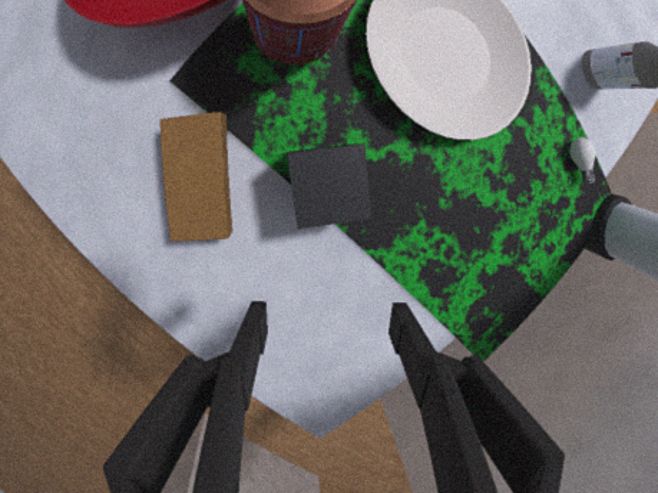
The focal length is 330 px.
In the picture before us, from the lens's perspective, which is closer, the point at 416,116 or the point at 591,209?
the point at 416,116

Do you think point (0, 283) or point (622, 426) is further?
point (0, 283)

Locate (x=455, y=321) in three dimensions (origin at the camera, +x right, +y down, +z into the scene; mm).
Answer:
(144, 85, 351)

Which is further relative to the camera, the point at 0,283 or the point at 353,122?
the point at 0,283

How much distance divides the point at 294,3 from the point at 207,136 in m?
0.129

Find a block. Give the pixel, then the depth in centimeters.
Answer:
(330, 185), 23.3 centimeters

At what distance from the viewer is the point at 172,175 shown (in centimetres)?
24.2

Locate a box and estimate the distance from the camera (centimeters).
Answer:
(197, 176), 24.6 centimeters

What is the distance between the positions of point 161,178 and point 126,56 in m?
0.124

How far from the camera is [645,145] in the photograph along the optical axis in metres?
0.552

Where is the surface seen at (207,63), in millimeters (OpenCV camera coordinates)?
(-103, -158, 241)

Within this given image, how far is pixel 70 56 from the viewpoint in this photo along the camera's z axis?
0.215 metres

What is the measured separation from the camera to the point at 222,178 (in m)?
0.249

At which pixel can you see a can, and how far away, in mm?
[298, 13], 147 mm

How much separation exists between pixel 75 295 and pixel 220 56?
49.74 inches

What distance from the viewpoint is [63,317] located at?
3.456 feet

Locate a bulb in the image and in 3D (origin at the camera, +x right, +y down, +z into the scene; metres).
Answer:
(584, 158), at (0.283, -0.098, 0.282)

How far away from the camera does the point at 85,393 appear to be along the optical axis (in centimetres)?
117.7

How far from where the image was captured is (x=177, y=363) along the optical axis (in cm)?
117.5

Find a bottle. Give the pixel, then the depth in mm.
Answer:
(628, 68), 212 mm

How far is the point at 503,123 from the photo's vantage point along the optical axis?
0.264 meters

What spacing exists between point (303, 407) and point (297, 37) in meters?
0.375

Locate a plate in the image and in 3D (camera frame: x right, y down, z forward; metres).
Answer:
(449,55), at (0.113, -0.178, 0.259)
